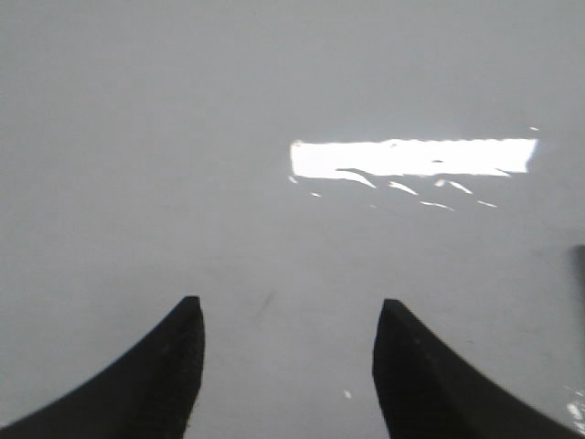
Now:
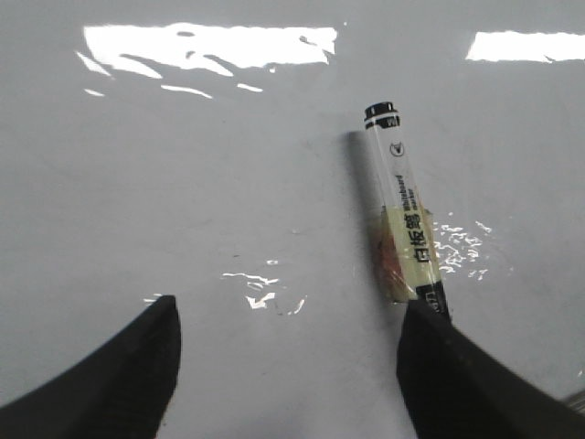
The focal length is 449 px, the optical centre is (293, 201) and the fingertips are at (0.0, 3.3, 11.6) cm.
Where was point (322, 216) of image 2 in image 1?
[551, 318]
